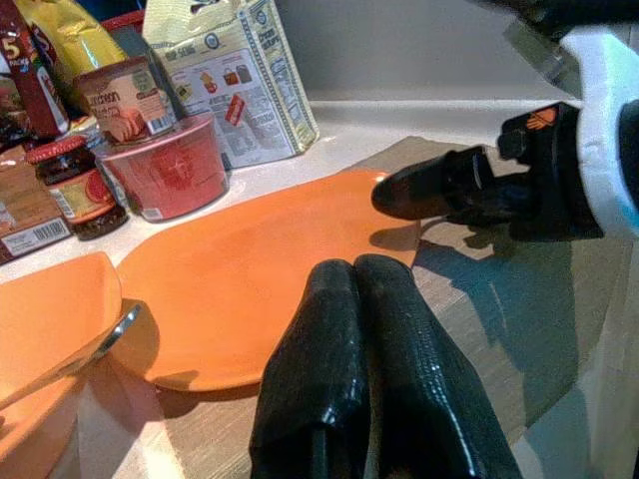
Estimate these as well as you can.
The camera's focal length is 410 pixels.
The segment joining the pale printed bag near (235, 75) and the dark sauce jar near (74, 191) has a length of 20.8 cm.
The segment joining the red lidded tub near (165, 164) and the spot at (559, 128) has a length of 34.1 cm.
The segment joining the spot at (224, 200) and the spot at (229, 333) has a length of 22.9 cm.
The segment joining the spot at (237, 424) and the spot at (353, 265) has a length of 10.9 cm.
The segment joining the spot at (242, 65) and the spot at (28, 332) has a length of 32.6 cm.
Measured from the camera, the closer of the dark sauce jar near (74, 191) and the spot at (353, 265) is the spot at (353, 265).
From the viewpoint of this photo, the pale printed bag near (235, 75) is 44.0 cm away.
